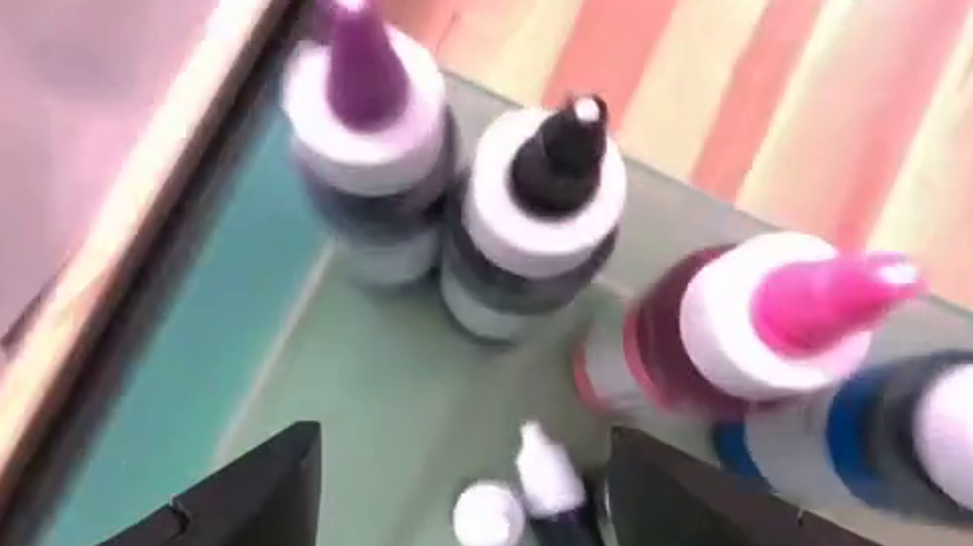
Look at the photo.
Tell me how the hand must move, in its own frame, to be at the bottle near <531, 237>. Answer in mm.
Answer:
right by 9, then up by 34, then forward by 16
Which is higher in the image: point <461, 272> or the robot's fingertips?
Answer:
Point <461, 272>.
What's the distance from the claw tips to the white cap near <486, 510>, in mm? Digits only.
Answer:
59
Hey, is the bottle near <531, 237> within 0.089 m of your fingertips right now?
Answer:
Yes.
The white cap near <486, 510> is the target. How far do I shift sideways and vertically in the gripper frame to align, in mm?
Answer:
right by 7, then down by 39
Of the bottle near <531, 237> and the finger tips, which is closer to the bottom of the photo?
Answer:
The finger tips.
